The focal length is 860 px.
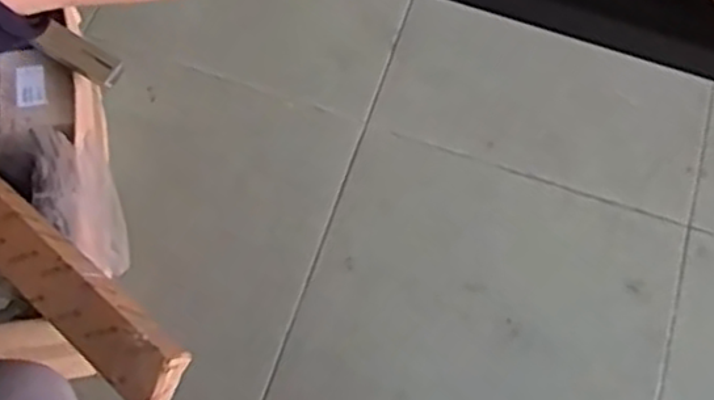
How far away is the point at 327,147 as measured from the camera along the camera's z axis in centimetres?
111.3

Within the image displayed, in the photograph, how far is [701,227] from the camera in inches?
43.36

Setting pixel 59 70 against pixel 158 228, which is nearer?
pixel 59 70

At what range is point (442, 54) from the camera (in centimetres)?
116.1

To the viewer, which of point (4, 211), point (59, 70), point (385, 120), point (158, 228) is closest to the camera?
point (4, 211)

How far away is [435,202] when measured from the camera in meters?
1.093

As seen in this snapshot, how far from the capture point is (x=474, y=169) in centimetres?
111.2

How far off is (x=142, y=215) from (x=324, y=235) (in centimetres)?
22.5

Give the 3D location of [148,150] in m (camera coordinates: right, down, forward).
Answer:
(-0.264, -0.063, 1.073)

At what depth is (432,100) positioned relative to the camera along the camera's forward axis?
3.751ft

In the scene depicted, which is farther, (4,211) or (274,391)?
(274,391)

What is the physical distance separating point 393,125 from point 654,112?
324 mm

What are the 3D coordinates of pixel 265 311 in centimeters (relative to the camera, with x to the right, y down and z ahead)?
(-10.7, 13.1, 101.0)

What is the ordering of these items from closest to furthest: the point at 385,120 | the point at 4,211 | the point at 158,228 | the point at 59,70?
the point at 4,211, the point at 59,70, the point at 158,228, the point at 385,120

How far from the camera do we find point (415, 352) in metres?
1.012

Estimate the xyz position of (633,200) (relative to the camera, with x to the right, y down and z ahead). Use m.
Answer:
(0.338, -0.001, 1.115)

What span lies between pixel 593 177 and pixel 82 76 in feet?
2.094

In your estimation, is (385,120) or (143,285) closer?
(143,285)

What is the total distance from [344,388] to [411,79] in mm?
418

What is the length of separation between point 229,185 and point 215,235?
7.0cm

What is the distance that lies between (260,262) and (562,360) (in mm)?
359

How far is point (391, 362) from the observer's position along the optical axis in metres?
1.005

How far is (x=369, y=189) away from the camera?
1.092 metres
